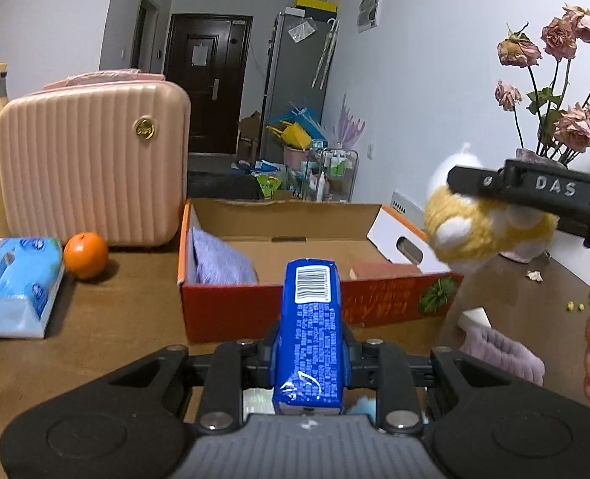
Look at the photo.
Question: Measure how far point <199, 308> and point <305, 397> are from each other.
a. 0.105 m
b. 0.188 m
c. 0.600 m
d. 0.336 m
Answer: b. 0.188 m

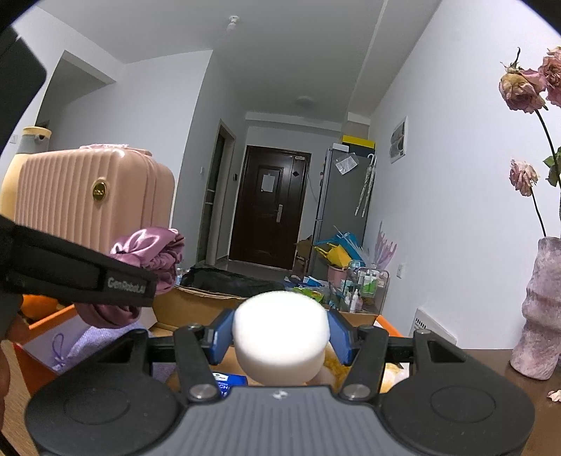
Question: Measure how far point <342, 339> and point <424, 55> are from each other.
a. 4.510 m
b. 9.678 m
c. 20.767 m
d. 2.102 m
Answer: d. 2.102 m

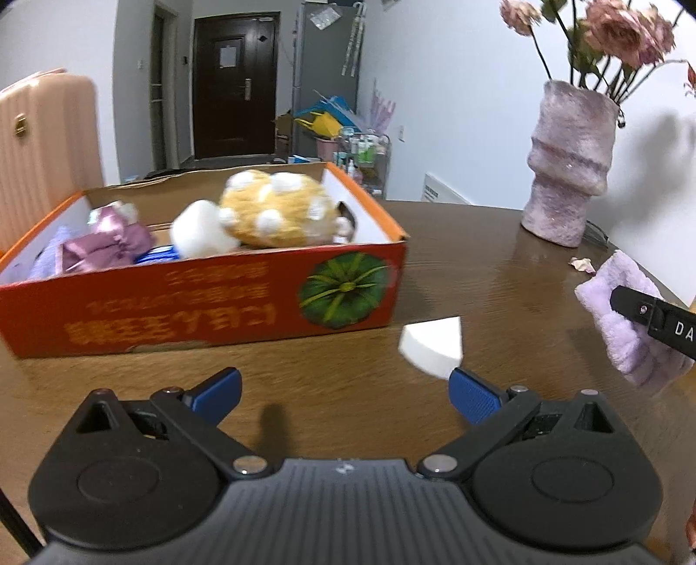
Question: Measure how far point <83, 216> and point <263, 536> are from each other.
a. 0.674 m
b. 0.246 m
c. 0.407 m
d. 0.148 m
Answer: c. 0.407 m

